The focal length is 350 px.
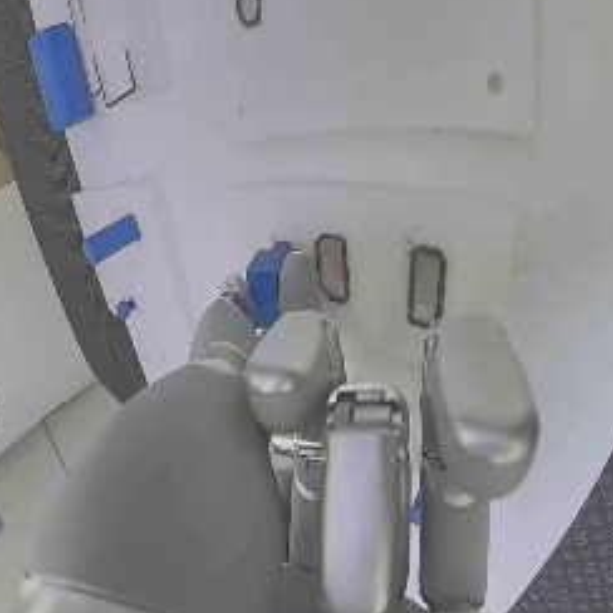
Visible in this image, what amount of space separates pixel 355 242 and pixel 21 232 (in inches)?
57.54

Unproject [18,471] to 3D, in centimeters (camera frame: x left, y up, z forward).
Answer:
(135.2, -60.7, 116.7)

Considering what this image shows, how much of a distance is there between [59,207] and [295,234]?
0.349 meters

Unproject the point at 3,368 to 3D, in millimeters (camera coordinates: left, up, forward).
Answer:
(1247, -172, 1052)

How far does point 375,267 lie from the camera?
12.5 cm

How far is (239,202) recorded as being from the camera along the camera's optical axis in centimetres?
15.5

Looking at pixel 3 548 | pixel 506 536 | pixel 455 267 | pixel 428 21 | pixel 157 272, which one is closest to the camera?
pixel 428 21

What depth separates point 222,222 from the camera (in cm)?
16.9

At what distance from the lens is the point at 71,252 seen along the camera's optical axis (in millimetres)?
370

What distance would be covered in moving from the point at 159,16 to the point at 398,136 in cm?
12.1

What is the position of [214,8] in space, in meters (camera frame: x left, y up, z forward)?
(0.031, 0.095, 0.116)

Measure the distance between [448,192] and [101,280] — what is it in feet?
0.969

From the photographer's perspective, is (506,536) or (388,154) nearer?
(388,154)

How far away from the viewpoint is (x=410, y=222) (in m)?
0.110

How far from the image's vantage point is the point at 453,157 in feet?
0.312

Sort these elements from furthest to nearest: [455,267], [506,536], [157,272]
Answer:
[157,272]
[506,536]
[455,267]

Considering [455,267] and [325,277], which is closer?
[455,267]

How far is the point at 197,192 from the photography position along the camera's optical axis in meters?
0.172

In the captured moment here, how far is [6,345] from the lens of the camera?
1.047 metres

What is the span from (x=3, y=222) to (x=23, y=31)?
1139 mm

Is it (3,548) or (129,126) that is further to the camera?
(3,548)

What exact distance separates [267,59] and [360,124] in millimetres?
39

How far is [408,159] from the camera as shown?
104 mm
